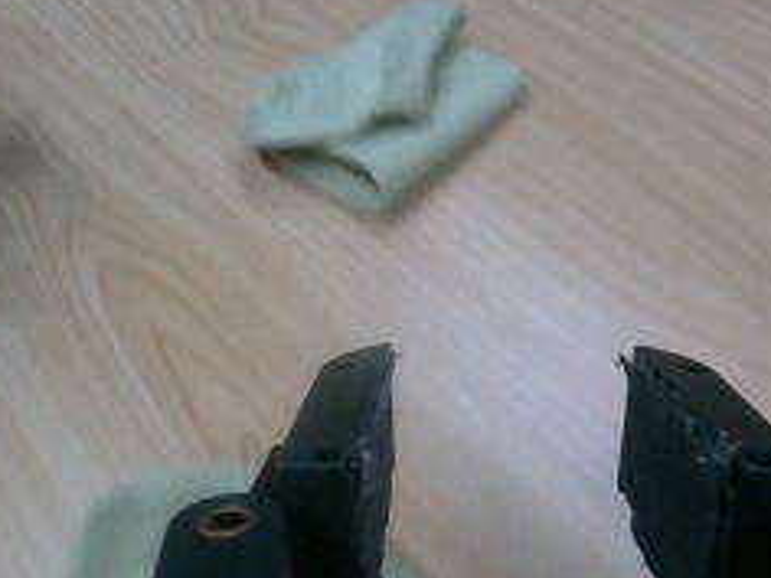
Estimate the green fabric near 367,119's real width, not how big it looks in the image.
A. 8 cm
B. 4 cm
A. 8 cm
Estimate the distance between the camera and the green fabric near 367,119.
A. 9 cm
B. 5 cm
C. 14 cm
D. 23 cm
D. 23 cm
